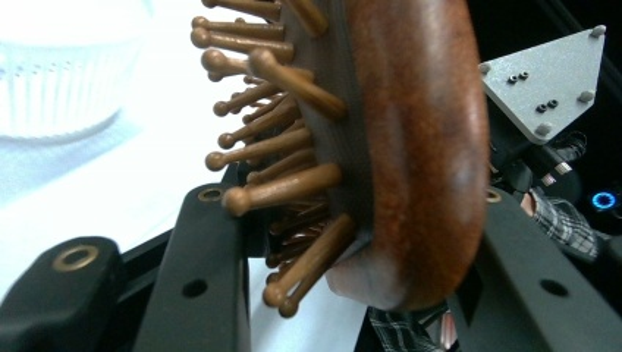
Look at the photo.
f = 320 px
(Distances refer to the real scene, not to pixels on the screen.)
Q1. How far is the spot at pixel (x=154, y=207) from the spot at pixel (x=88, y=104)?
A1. 9 cm.

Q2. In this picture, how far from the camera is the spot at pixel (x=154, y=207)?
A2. 25 cm.

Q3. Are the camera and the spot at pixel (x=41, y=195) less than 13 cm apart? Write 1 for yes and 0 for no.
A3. 0

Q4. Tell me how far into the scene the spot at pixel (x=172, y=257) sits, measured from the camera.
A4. 6 cm.

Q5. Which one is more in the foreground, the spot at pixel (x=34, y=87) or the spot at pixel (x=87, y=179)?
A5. The spot at pixel (x=34, y=87).

